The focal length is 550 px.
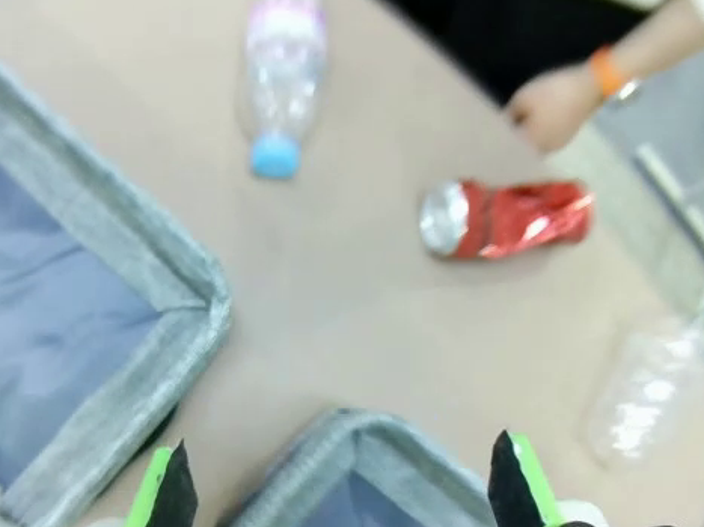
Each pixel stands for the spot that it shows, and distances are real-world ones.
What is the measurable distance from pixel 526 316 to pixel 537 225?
0.072 metres

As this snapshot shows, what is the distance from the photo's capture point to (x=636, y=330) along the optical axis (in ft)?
1.422

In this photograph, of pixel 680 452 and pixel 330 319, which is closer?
pixel 330 319

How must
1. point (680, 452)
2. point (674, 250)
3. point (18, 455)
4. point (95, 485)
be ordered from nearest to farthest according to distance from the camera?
point (95, 485), point (18, 455), point (680, 452), point (674, 250)

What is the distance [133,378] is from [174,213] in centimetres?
11.1

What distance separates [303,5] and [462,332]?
0.833 feet

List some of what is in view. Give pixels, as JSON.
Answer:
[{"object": "clear plastic cup", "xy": [645, 392]}]

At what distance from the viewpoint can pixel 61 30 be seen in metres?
0.359

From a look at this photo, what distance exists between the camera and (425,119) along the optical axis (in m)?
0.417

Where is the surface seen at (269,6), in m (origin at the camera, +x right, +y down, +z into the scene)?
(-0.056, -0.185, 0.363)

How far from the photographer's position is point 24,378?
29.4 centimetres

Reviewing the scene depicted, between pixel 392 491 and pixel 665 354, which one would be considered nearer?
pixel 392 491

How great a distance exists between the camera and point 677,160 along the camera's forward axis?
5.186 ft

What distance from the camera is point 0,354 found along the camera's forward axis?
11.54 inches

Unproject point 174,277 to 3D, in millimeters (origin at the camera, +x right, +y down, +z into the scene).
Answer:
(-108, 8, 325)

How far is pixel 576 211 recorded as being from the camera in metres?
0.381

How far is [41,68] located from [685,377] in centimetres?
59.9

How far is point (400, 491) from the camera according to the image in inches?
13.18
